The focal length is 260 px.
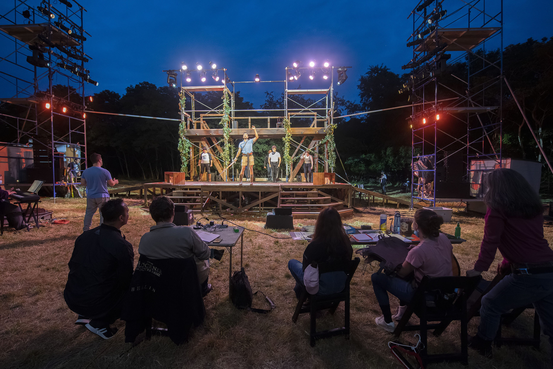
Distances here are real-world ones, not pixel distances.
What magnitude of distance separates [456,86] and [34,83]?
23617mm

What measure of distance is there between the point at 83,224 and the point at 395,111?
70.0ft

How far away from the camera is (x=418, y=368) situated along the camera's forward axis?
2.26 m

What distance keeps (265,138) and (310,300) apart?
13.1m

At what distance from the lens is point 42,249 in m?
5.45

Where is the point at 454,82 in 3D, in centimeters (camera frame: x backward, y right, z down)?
(-1719, 1182, -674)

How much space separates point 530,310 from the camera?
3277 mm

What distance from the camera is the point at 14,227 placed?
22.1 feet

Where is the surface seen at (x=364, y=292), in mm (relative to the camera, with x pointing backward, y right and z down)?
(-3773, 1284, 1572)

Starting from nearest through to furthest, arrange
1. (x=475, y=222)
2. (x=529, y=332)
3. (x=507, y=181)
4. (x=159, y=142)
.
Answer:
1. (x=507, y=181)
2. (x=529, y=332)
3. (x=475, y=222)
4. (x=159, y=142)

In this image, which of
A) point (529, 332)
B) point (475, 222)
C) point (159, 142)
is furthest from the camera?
point (159, 142)

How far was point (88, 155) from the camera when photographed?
28453mm

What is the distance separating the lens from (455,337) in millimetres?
2701

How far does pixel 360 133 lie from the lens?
25.4 m

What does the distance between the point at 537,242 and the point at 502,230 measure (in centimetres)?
24

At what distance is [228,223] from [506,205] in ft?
20.6

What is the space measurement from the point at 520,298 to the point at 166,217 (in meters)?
3.14

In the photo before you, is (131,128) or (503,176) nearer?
(503,176)

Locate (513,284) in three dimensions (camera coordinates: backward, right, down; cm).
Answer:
(-206, 188, 79)

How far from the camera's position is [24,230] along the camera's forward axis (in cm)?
683

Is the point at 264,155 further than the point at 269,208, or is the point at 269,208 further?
the point at 264,155

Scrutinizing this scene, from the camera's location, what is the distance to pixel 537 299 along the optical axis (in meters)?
2.03

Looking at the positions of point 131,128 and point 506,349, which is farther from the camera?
point 131,128
